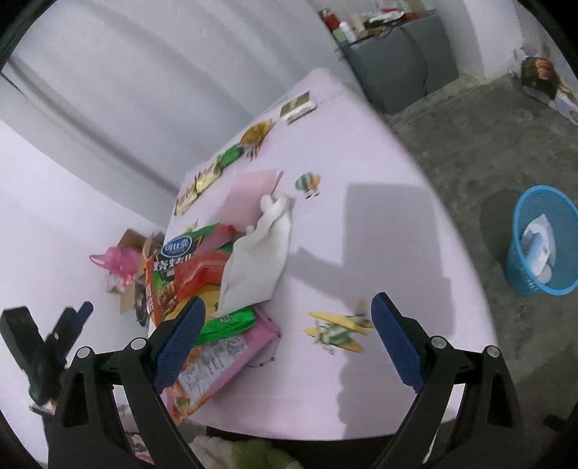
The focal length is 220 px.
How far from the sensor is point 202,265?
0.841 feet

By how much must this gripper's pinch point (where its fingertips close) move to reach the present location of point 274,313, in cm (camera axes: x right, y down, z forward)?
(-1.5, 4.8, 11.2)

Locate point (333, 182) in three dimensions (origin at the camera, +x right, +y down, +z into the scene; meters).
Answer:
(0.060, -0.072, 0.273)

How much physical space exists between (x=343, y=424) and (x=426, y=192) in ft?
0.774

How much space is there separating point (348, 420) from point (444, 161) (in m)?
0.858

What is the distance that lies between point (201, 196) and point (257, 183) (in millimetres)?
251

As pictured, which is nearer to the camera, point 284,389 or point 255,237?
point 284,389

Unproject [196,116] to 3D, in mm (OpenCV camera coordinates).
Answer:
(-433, -591, 894)

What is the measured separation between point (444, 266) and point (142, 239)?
1.521m

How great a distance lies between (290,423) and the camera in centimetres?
16.5

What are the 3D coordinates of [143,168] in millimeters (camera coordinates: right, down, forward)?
(-842, -414, 1065)

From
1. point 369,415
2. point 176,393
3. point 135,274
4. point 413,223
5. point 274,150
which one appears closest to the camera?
point 369,415

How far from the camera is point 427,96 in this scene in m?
0.776

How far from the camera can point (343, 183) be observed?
0.262 m

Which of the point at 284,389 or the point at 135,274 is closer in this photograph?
the point at 284,389

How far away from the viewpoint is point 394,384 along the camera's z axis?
13.3cm

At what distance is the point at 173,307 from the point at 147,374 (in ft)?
0.732

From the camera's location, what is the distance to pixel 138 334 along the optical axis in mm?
1218

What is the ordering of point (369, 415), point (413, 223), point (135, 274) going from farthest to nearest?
point (135, 274) > point (413, 223) > point (369, 415)

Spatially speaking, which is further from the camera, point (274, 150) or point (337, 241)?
point (274, 150)

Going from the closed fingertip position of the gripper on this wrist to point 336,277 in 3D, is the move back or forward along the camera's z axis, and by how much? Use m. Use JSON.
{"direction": "forward", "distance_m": 0.084}

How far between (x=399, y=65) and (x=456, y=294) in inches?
39.99

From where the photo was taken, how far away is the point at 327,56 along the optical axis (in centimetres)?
74.7

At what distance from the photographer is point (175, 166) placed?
1.097 metres

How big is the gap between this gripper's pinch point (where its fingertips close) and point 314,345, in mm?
96

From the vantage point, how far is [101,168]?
915 mm

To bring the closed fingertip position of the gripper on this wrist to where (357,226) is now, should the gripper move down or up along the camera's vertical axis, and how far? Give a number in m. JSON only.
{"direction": "up", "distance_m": 0.049}
